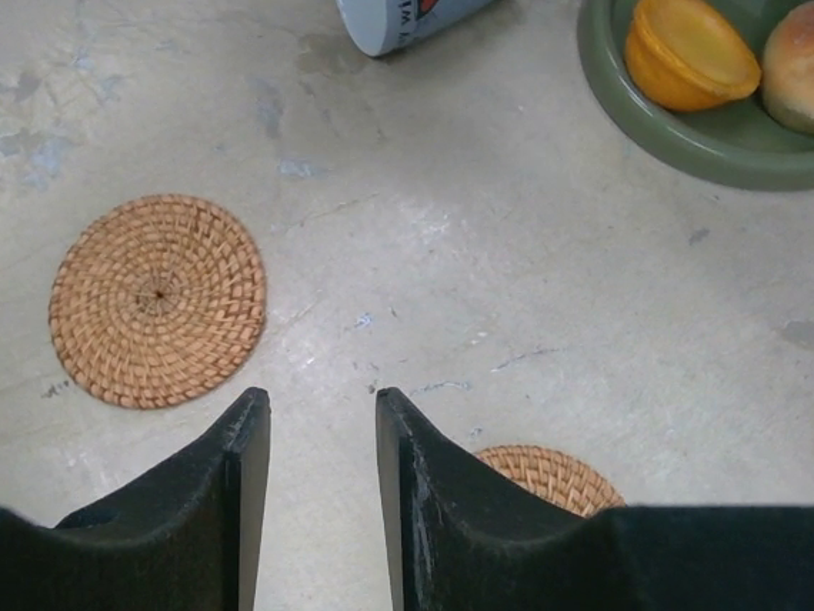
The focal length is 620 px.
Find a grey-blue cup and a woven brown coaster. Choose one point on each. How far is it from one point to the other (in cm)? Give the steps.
Grey-blue cup: pixel (394, 12), depth ≈ 28.2 cm
Woven brown coaster: pixel (159, 289), depth ≈ 29.7 cm
Offset in the image plane ≈ 16.8 cm
Depth offset = 29.7 − 28.2 = 1.5 cm
Straight-line distance = √(offset in the image plane² + depth offset²) = √(16.8² + 1.5²) = 16.9 cm
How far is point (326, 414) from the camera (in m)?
0.28
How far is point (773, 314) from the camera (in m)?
0.27
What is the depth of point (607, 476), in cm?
25.8
